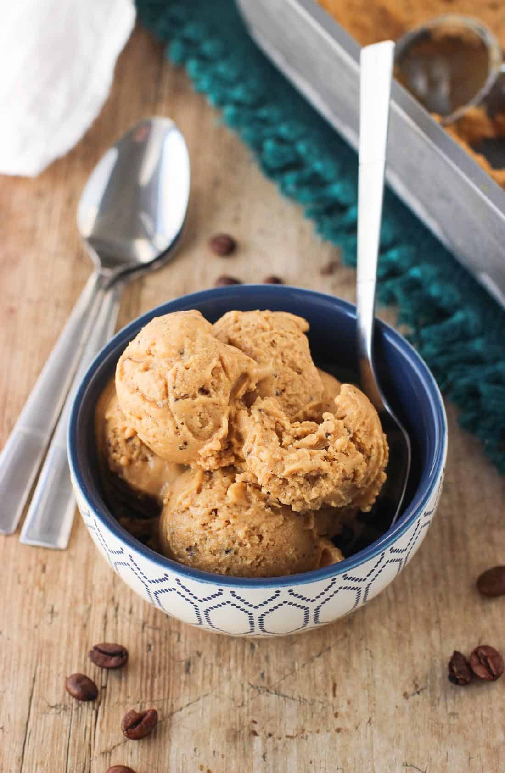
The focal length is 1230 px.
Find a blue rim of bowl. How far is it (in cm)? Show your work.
Pixel: (287, 578)
Edge pixels: (70, 430), (445, 458)
Apparent size = sqrt((445 - 70)**2 + (458 - 430)**2) = 376 px
Physical size ~ 11.4 cm
Depth = focal length * physical size / apparent size = 1230 * 11.4 / 376 = 37.3 cm
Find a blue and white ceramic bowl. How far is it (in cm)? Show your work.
Pixel: (291, 591)
Edge pixels: (136, 591), (421, 362)
Apparent size = sqrt((421 - 136)**2 + (591 - 362)**2) = 366 px
Physical size ~ 11.2 cm
Depth = focal length * physical size / apparent size = 1230 * 11.2 / 366 = 37.6 cm
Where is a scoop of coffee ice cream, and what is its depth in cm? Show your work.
Pixel: (239, 528)
Edge pixels: (163, 508), (343, 557)
Apparent size = sqrt((343 - 163)**2 + (557 - 508)**2) = 187 px
Physical size ~ 5.7 cm
Depth = focal length * physical size / apparent size = 1230 * 5.7 / 187 = 37.5 cm
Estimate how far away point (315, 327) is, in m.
0.429
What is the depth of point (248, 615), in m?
0.368
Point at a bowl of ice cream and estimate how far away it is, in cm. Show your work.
Pixel: (250, 458)
Edge pixels: (71, 415), (436, 505)
Apparent size = sqrt((436 - 71)**2 + (505 - 415)**2) = 376 px
Physical size ~ 11.6 cm
Depth = focal length * physical size / apparent size = 1230 * 11.6 / 376 = 37.9 cm
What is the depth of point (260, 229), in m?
0.536
